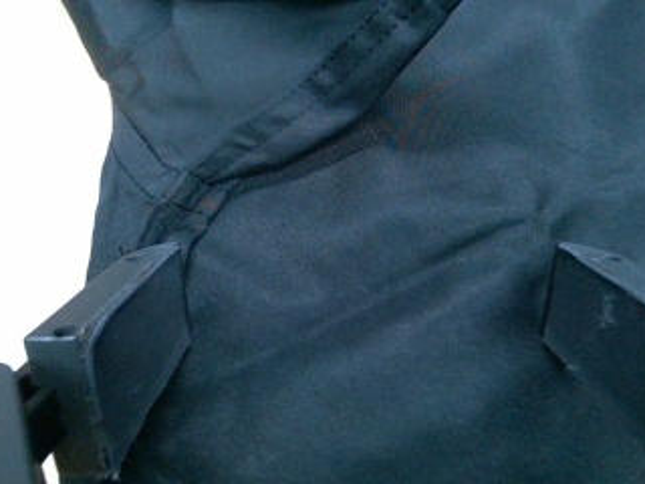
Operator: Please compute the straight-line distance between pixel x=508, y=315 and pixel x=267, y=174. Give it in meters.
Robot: 0.074
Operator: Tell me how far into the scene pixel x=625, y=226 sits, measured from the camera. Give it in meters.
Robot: 0.117
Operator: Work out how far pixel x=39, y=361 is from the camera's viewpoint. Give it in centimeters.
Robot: 6.2
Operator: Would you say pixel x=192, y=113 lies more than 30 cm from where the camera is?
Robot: No.
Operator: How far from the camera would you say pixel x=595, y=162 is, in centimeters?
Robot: 12.7
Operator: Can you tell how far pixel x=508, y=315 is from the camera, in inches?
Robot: 4.1
